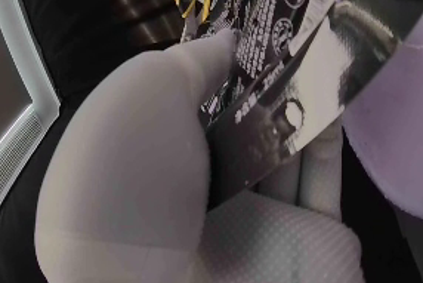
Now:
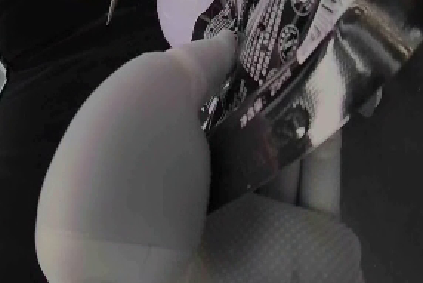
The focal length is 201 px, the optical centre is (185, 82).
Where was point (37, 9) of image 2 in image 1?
[96, 51]
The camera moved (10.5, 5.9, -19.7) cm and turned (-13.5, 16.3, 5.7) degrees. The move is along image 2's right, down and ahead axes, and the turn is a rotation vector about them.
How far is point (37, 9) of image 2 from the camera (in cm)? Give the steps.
Match in image 1: (96, 51)
Lens distortion: too large to triangulate
Estimated depth ≈ 122.7 cm
